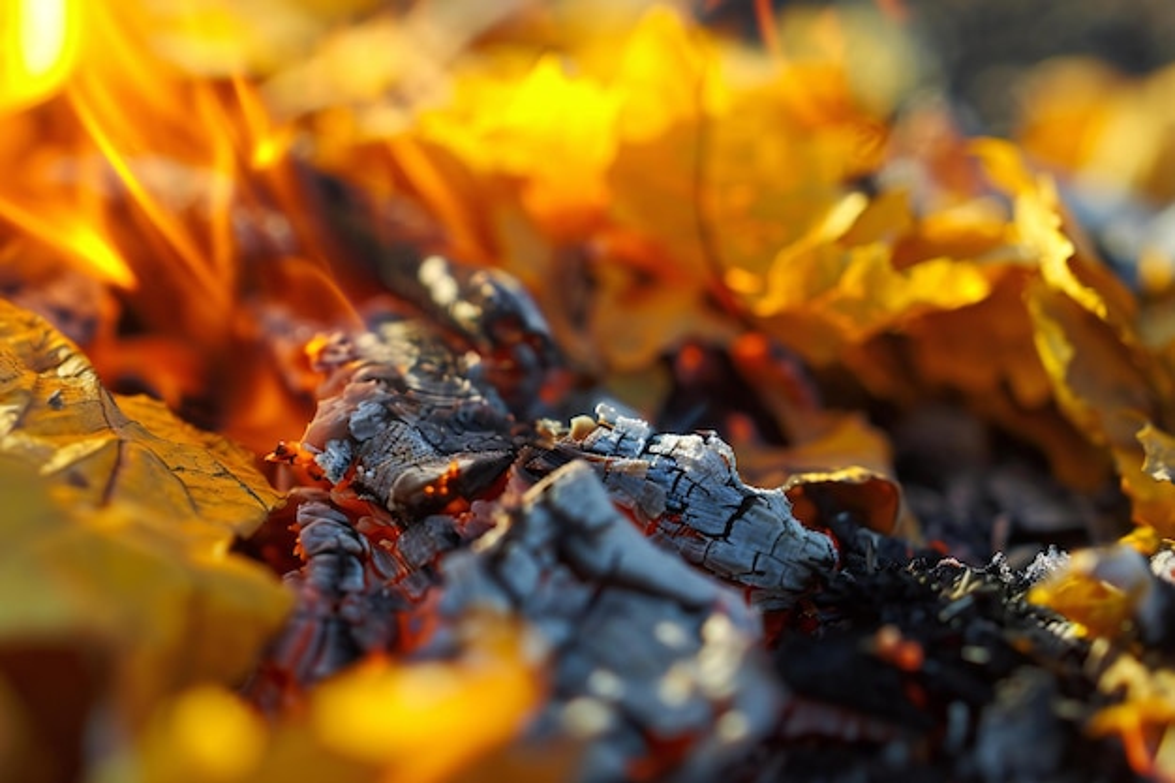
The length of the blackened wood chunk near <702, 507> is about 2.2 inches.
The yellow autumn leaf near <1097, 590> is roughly 0.9 inches across.
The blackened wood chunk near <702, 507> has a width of 0.9 inches.
